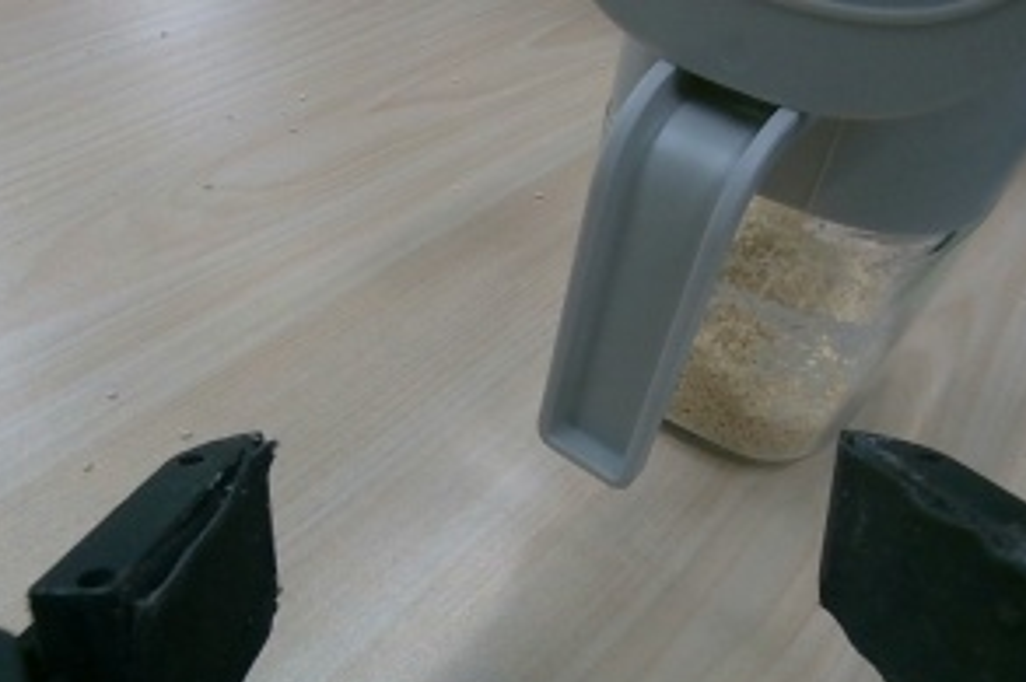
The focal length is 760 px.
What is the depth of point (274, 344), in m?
0.20
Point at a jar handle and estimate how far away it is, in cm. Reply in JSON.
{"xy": [695, 145], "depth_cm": 11.1}
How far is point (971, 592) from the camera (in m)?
0.07
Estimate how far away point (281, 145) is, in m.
0.26
